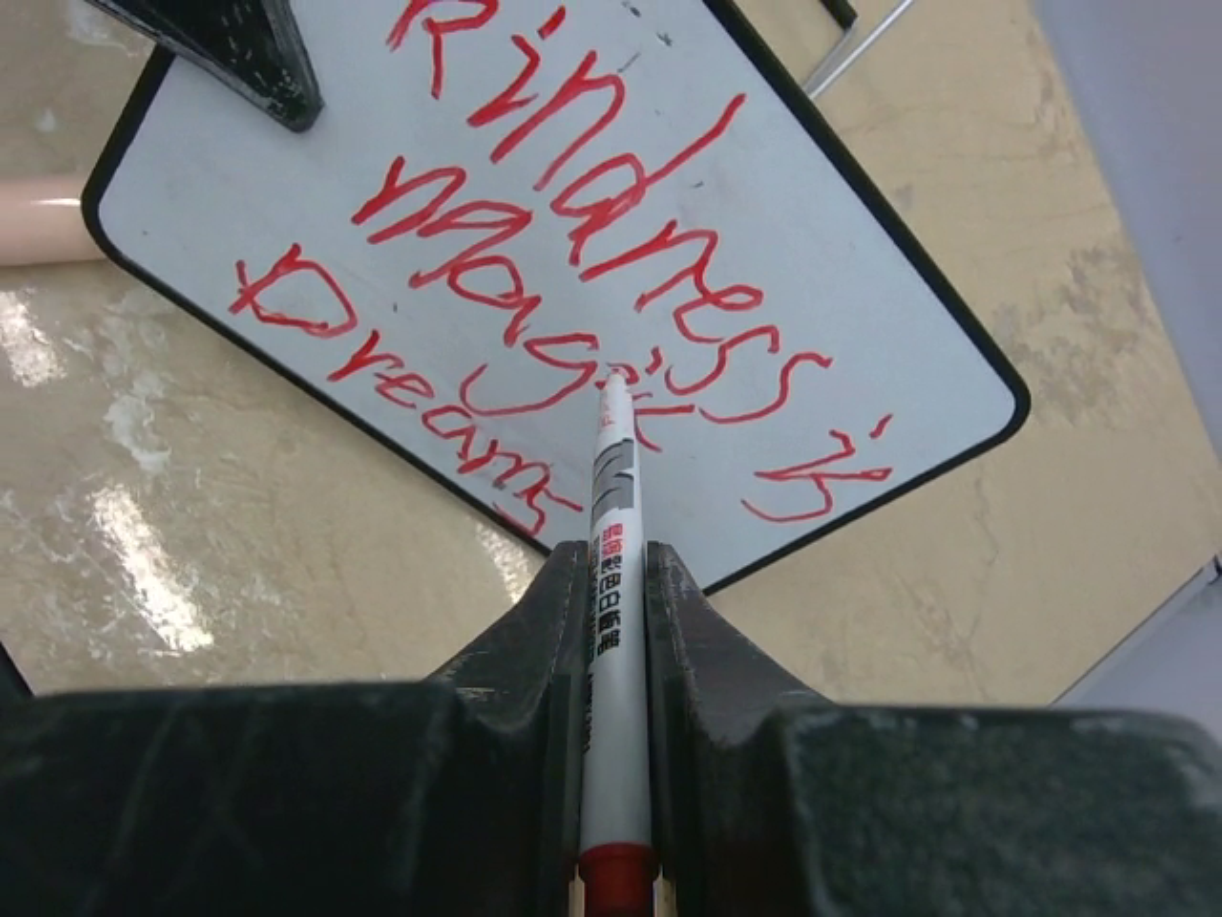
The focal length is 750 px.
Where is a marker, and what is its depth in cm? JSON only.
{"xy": [617, 864], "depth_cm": 8.4}
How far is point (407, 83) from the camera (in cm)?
21.9
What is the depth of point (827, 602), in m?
0.432
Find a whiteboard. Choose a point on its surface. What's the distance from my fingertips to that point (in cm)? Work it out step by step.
Where the fingertips would meet: at (619, 560), depth ≈ 14.9 cm
Whiteboard: at (531, 199), depth ≈ 24.0 cm
Ahead = object depth − fingertip depth = 24.0 − 14.9 = 9.1 cm
Right of the fingertips ≈ -2.9 cm
Down from the fingertips ≈ -10.5 cm
Total distance = √(ahead² + right² + down²) = √(9.1² + (-2.9)² + (-10.5)²) = 14.2 cm
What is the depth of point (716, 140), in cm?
22.1
